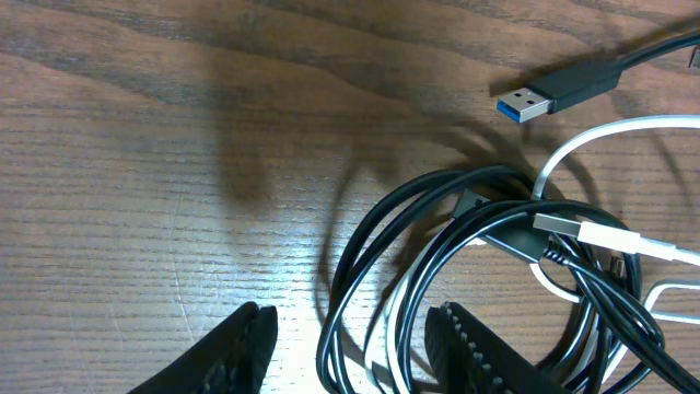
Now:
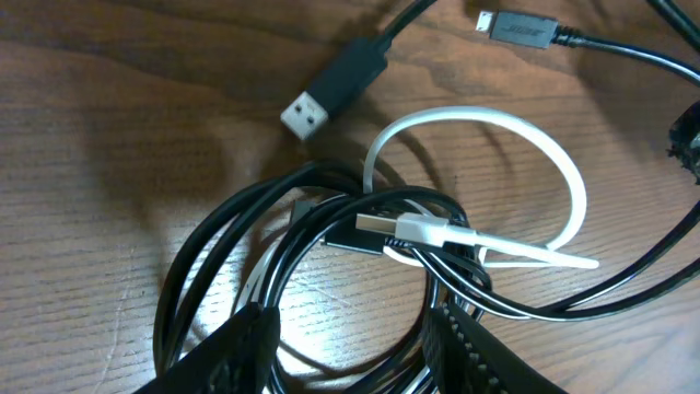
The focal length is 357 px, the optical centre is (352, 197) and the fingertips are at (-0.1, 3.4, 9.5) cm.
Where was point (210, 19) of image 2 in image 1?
[412, 39]
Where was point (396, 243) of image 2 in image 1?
[555, 257]
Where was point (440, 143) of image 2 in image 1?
[610, 175]
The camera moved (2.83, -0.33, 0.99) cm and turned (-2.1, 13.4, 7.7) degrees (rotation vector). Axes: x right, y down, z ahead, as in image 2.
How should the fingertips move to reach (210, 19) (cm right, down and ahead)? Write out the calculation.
Same point in image 1: (412, 39)
Lens distortion: small
Without the rotation = (412, 39) rotated by (2.1, -13.4, -7.7) degrees = (306, 23)
Parallax in x = 306 - 210 = 96 px
Pixels from centre = 306 - 352 = -46 px
Depth = (focal length * move right - pixels from centre * move ahead) / parallax = (357 * 2.83 - (-46) * 0.99) / 96 = (1010.31 - (-45.54)) / 96 = 1055.85 / 96 = 11.0 cm
Right of the camera = (x - centre x) * depth / focal length = (210 - 352) * 11.0 / 357 = -4.4 cm
Down from the camera = (y - centre y) * depth / focal length = (19 - 197) * 11.0 / 357 = -5.5 cm
From the fingertips = (right, down, depth) - fingertips = (-4.4, -5.5, 11.0) - (-0.1, 3.4, 9.5) = (-4.3, -8.9, 1.5) cm
Would closing now pinch that exact spot? no
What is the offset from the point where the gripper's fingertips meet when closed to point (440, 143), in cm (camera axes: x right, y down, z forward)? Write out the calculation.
Same point in image 1: (610, 175)
Lens distortion: small
Without the rotation = (610, 175) rotated by (2.1, -13.4, -7.7) degrees = (495, 140)
Parallax in x = 495 - 440 = 55 px
Pixels from centre = 495 - 352 = 143 px
Depth = (focal length * move right - pixels from centre * move ahead) / parallax = (357 * 2.83 - 143 * 0.99) / 55 = (1010.31 - 141.57) / 55 = 868.74 / 55 = 15.8 cm
Right of the camera = (x - centre x) * depth / focal length = (440 - 352) * 15.8 / 357 = 3.9 cm
Down from the camera = (y - centre y) * depth / focal length = (143 - 197) * 15.8 / 357 = -2.4 cm
From the fingertips = (right, down, depth) - fingertips = (3.9, -2.4, 15.8) - (-0.1, 3.4, 9.5) = (4.0, -5.8, 6.3) cm
Would closing now pinch that exact spot? no
